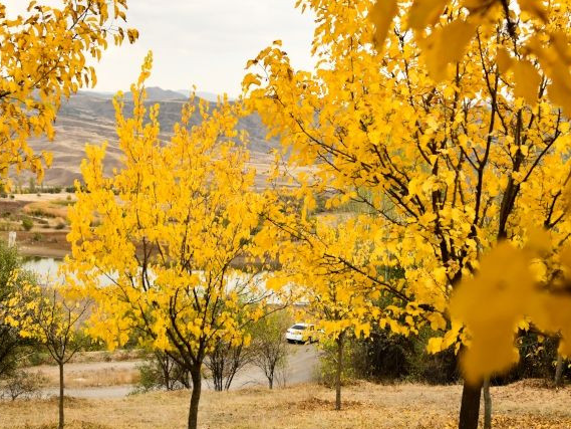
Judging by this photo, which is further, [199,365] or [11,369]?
[11,369]

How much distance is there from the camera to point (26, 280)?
2223cm

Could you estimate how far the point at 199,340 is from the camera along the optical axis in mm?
10642

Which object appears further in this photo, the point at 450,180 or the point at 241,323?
the point at 241,323

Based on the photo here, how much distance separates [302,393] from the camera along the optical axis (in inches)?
847

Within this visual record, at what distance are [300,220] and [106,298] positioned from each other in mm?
4815

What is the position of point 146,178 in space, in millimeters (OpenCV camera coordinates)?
(-2253, -577, 9931)

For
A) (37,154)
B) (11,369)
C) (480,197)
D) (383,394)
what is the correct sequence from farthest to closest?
(11,369) → (383,394) → (480,197) → (37,154)

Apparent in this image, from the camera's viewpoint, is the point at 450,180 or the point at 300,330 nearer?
the point at 450,180

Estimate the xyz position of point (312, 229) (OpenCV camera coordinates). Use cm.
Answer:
(24, 14, 602)

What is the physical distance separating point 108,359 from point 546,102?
3466 cm

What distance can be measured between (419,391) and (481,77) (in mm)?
17064

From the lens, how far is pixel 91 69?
149 inches

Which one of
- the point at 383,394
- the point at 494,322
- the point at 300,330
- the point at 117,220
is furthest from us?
the point at 300,330

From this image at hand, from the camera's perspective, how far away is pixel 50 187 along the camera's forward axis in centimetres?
6852

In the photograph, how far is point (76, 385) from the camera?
30661mm

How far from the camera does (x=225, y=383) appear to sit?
31298 millimetres

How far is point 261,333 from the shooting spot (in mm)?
28838

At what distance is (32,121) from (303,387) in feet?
70.5

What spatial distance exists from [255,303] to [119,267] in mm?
3693

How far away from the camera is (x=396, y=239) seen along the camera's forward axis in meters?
5.32

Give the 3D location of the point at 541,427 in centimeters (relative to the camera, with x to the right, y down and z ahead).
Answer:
(520, 438, 1359)

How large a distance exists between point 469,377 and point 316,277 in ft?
16.7
